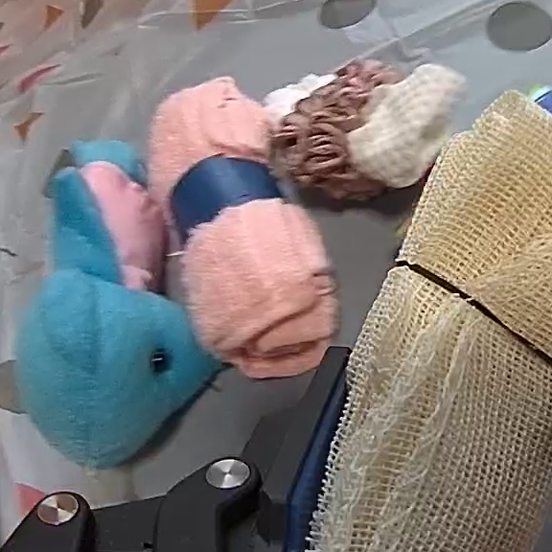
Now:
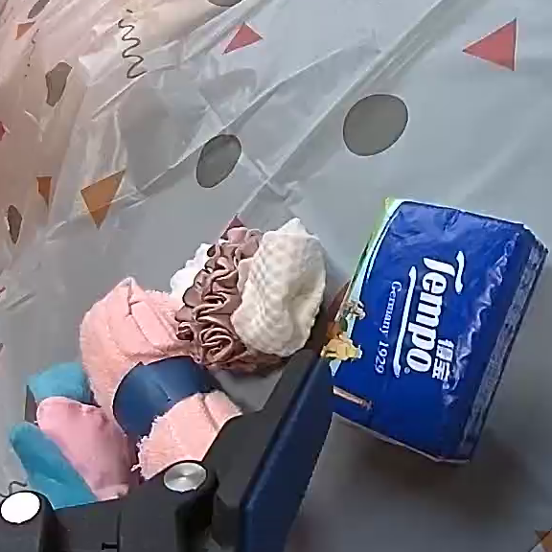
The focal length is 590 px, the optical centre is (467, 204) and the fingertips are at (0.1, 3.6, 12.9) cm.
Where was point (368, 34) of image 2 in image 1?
out of view
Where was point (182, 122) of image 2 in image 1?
out of view
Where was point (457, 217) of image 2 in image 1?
out of view
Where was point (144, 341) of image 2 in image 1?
[231, 136]
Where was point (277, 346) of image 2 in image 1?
[393, 172]
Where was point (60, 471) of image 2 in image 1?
[94, 230]
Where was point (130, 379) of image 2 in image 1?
[204, 166]
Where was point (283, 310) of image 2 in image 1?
[418, 137]
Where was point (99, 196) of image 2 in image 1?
[210, 1]
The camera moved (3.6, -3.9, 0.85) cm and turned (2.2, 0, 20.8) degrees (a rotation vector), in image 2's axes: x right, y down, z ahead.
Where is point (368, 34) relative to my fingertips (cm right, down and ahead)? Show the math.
In image 1: out of view, so can't triangulate
Depth by eye ≈ 28.2 cm
Right of the camera ≈ -4.9 cm
Down from the camera ≈ -8.5 cm
From the fingertips = (right, down, depth) - fingertips = (-4.9, -8.5, 28.2) - (0.1, 3.6, 12.9) = (-5.0, -12.1, 15.3) cm
Would the fingertips close on that exact spot? no
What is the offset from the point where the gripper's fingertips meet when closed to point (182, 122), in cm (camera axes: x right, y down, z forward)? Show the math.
In image 1: out of view, so can't triangulate
Depth by eye ≈ 30.1 cm
Right of the camera ≈ -16.0 cm
Down from the camera ≈ -4.6 cm
From the fingertips = (right, down, depth) - fingertips = (-16.0, -4.6, 30.1) - (0.1, 3.6, 12.9) = (-16.1, -8.2, 17.2) cm
Would the fingertips close on that exact spot? no
